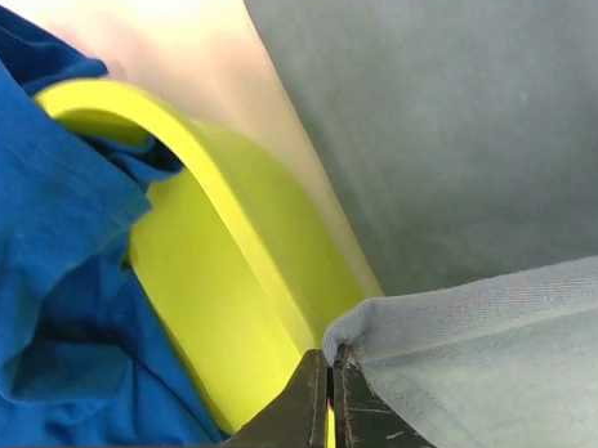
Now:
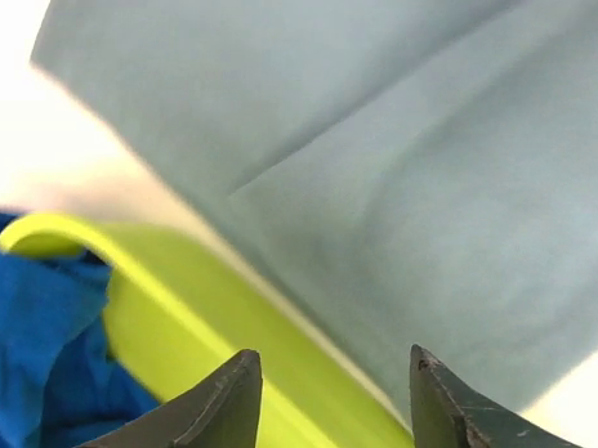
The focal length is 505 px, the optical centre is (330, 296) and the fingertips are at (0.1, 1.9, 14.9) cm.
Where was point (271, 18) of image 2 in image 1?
out of view
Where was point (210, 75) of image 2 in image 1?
out of view
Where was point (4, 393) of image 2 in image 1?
out of view
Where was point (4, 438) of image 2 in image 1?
out of view
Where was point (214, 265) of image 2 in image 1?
[304, 209]
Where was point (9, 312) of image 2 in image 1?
[29, 199]
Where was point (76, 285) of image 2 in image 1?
[127, 181]
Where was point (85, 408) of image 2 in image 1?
[80, 316]
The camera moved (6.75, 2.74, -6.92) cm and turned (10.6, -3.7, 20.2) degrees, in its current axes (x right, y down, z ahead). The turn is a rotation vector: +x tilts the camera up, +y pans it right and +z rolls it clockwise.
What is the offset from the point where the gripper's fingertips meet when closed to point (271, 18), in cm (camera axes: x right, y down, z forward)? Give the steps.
Same point in image 1: out of view, so can't triangulate
Depth ≈ 23.5 cm
Right of the camera ≈ -2.8 cm
Down from the camera ≈ -13.1 cm
Offset = (right, down, depth) - fingertips = (-2.8, -13.1, 23.5) - (0.1, 1.9, 14.9) = (-2.9, -15.0, 8.6) cm
Between the fingers? no
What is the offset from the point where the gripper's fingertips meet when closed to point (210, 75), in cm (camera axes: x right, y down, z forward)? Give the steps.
Same point in image 1: out of view, so can't triangulate
Depth ≈ 25.7 cm
Right of the camera ≈ -6.1 cm
Down from the camera ≈ -11.4 cm
Offset = (right, down, depth) - fingertips = (-6.1, -11.4, 25.7) - (0.1, 1.9, 14.9) = (-6.2, -13.3, 10.8) cm
Between the fingers? no
